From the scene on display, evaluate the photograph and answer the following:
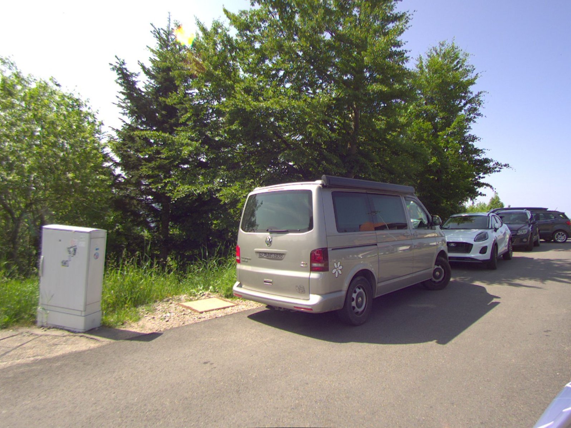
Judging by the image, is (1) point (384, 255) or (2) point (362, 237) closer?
(2) point (362, 237)

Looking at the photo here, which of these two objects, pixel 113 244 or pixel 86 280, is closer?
pixel 86 280

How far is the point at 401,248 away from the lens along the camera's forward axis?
224 inches

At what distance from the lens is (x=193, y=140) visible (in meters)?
12.2

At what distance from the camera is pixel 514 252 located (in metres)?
13.2

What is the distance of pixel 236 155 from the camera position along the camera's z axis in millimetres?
12456

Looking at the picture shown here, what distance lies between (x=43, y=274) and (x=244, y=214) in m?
2.82

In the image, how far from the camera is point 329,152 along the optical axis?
9357 mm

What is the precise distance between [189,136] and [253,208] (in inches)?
257

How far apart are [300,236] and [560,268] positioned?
27.8 feet

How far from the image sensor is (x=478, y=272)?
9.06 metres

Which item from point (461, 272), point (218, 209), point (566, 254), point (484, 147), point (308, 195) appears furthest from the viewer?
point (484, 147)

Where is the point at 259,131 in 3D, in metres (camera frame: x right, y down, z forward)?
(-0.68, -2.12, 9.41)

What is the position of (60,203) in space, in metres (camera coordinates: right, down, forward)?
(-6.60, -0.29, 10.55)

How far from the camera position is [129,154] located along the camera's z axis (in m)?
11.6

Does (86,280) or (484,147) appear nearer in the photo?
(86,280)

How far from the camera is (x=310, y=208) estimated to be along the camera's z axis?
459 cm

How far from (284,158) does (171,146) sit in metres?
3.09

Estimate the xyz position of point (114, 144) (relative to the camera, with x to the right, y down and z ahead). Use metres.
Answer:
(-5.46, -2.13, 11.36)

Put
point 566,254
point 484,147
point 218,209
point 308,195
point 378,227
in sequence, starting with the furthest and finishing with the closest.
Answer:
1. point 484,147
2. point 566,254
3. point 218,209
4. point 378,227
5. point 308,195

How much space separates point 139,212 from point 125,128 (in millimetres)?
3190

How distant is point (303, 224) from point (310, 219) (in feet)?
0.48

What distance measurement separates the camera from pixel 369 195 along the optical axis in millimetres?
5354
